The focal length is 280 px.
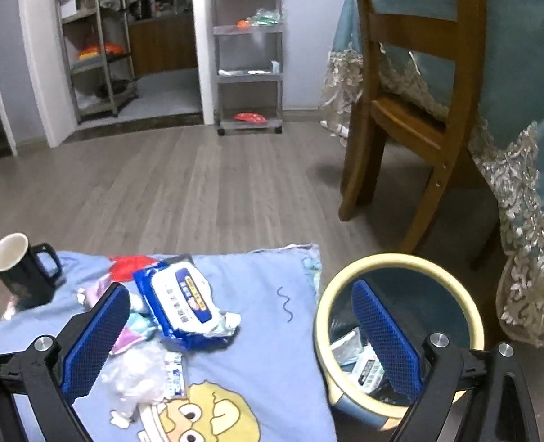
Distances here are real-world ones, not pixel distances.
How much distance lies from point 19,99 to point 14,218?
101.7 centimetres

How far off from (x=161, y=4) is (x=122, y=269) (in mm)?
3820

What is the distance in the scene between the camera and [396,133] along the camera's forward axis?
1.782ft

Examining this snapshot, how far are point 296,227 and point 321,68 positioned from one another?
1054 mm

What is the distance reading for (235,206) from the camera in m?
0.94

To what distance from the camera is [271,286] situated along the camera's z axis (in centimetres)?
39.4

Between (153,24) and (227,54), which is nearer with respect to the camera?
(227,54)

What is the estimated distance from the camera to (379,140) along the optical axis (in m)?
0.76

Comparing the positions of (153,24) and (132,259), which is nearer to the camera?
(132,259)

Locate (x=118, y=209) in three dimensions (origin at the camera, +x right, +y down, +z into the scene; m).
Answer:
(-0.563, -0.036, 0.909)

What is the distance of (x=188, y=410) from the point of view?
261mm

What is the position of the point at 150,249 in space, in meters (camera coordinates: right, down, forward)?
(-0.363, 0.088, 0.770)

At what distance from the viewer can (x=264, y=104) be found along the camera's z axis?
1.44 m

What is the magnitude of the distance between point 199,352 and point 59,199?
1.08m

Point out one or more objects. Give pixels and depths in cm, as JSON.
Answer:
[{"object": "bin", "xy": [398, 268], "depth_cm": 41.2}]

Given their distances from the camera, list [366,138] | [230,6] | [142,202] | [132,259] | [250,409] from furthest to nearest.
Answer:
[230,6], [142,202], [366,138], [132,259], [250,409]

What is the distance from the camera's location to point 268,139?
1.36 meters

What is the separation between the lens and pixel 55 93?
4.332 ft
